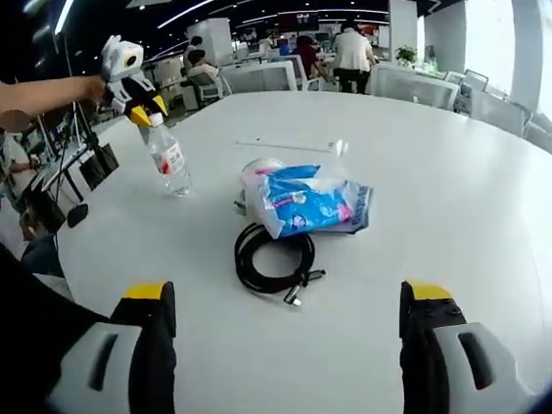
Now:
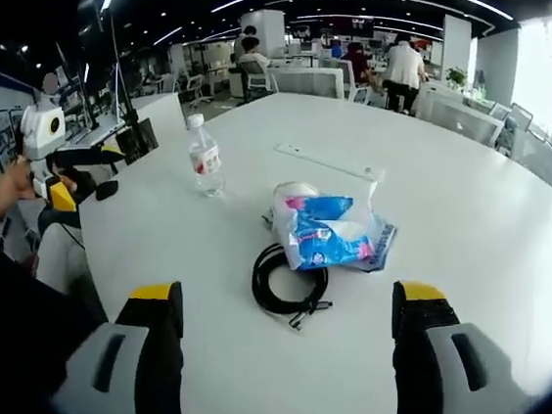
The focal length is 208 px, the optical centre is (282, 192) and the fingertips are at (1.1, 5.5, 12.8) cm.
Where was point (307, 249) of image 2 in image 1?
[285, 212]
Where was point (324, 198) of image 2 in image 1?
[292, 167]
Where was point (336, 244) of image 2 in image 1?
[313, 207]
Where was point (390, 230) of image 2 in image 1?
[365, 191]
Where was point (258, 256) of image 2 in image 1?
[237, 239]
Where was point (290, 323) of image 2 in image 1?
[285, 300]
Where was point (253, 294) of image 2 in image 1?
[239, 278]
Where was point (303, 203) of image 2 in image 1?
[272, 171]
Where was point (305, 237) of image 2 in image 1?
[280, 203]
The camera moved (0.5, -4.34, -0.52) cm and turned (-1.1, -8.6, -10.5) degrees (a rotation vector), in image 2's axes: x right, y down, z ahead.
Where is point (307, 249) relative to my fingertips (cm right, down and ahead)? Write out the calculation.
Same point in image 1: (285, 212)
Lens distortion: small
Without the rotation = (285, 212) rotated by (1.1, 8.6, 10.5) degrees = (313, 211)
Disparity in y = 211 - 249 = -38 px
Pixels from centre = 211 - 192 = 19 px
Depth = (focal length * move down - pixels from centre * move ahead) / disparity = (208 * (-4.34) - 19 * (-0.52)) / (-38) = (-902.72 - (-9.88)) / (-38) = -892.84 / (-38) = 23.5 cm
Right of the camera = (x - centre x) * depth / focal length = (307 - 282) * 23.5 / 208 = 2.8 cm
Down from the camera = (y - centre y) * depth / focal length = (249 - 192) * 23.5 / 208 = 6.4 cm
From the fingertips = (right, down, depth) - fingertips = (2.8, 6.4, 23.5) - (1.1, 5.5, 12.8) = (1.7, 0.9, 10.7) cm
Is that point where the fingertips would close? no
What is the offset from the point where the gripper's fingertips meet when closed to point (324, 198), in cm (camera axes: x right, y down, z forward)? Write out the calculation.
Same point in image 1: (292, 167)
Lens distortion: small
Without the rotation = (292, 167) rotated by (1.1, 8.6, 10.5) degrees = (329, 168)
Disparity in y = 168 - 198 = -30 px
Pixels from centre = 168 - 192 = -24 px
Depth = (focal length * move down - pixels from centre * move ahead) / disparity = (208 * (-4.34) - (-24) * (-0.52)) / (-30) = (-902.72 - 12.48) / (-30) = -915.2 / (-30) = 30.5 cm
Right of the camera = (x - centre x) * depth / focal length = (324 - 282) * 30.5 / 208 = 6.2 cm
Down from the camera = (y - centre y) * depth / focal length = (198 - 192) * 30.5 / 208 = 0.9 cm
From the fingertips = (right, down, depth) - fingertips = (6.2, 0.9, 30.5) - (1.1, 5.5, 12.8) = (5.1, -4.6, 17.7) cm
Is that point where the fingertips would close? no
